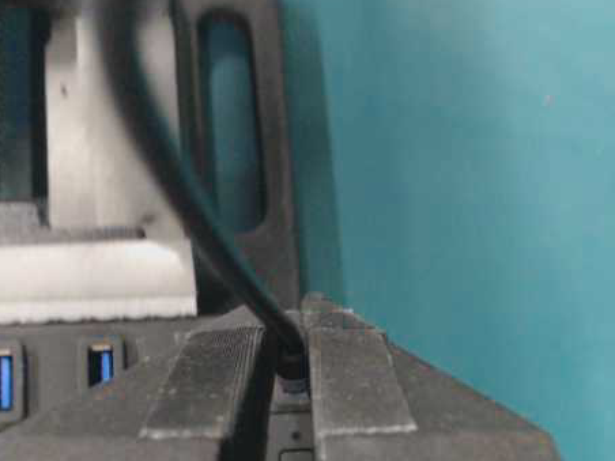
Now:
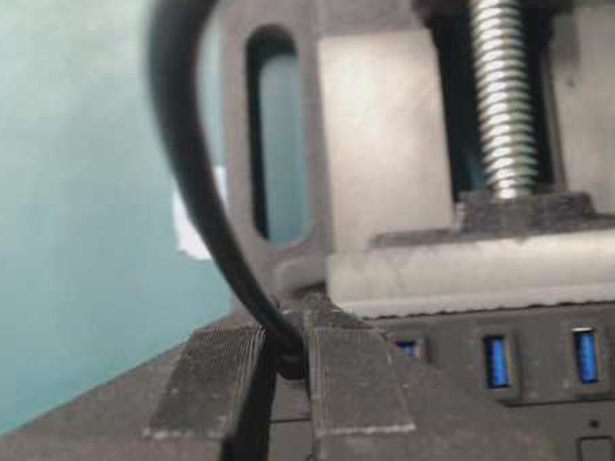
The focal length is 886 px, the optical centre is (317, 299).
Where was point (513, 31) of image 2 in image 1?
out of view
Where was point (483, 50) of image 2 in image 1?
out of view
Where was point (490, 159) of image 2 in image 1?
out of view
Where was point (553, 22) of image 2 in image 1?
[51, 24]
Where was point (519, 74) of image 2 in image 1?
out of view
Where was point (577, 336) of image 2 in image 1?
out of view
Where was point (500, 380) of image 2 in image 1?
out of view
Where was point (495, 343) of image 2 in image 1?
out of view
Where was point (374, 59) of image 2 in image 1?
out of view
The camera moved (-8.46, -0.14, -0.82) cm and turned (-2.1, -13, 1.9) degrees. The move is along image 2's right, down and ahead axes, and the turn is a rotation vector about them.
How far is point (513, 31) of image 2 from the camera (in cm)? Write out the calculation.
Same point in image 1: out of view, so can't triangulate
Depth by eye ≈ 23.4 cm
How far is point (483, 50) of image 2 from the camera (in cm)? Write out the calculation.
Same point in image 1: out of view, so can't triangulate
Depth by eye ≈ 23.5 cm
